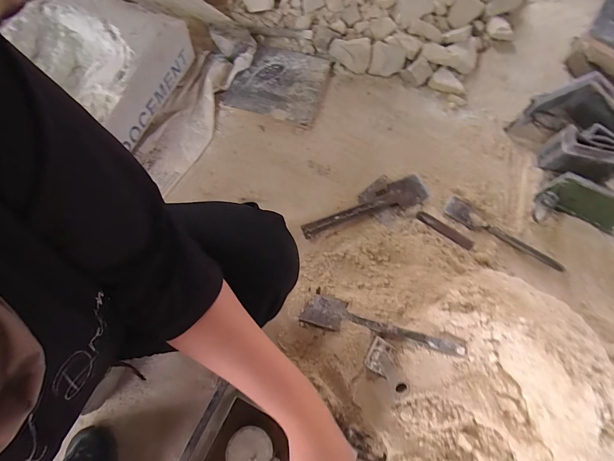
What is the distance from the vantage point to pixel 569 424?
51.2cm

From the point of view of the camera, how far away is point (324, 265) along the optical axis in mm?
742

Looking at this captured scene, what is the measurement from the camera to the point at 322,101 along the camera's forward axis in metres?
0.90

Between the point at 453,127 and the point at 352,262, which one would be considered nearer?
the point at 352,262

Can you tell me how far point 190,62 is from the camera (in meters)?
0.87

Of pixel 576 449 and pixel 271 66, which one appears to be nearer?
pixel 576 449

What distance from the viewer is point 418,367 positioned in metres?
0.61

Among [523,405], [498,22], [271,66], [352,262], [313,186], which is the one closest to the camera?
[523,405]

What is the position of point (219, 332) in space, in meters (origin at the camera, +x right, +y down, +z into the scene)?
(-0.082, 0.095, 0.301)

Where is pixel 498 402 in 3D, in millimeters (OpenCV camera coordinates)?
(335, 302, 578)

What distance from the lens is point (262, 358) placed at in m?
0.30

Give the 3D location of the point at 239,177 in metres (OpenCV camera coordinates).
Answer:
(-0.168, -0.132, 0.803)

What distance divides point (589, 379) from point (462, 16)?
1030 millimetres

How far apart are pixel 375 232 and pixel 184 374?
521mm

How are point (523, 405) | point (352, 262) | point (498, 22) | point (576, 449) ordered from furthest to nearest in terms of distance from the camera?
1. point (498, 22)
2. point (352, 262)
3. point (523, 405)
4. point (576, 449)

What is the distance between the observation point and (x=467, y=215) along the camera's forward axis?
2.646 ft

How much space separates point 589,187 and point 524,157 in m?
0.18

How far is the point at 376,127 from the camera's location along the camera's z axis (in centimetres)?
90.1

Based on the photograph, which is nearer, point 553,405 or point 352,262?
point 553,405

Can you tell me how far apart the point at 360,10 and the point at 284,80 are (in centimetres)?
33.0

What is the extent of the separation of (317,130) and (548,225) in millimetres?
617

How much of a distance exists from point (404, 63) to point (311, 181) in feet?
1.52

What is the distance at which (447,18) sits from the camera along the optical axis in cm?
102.6
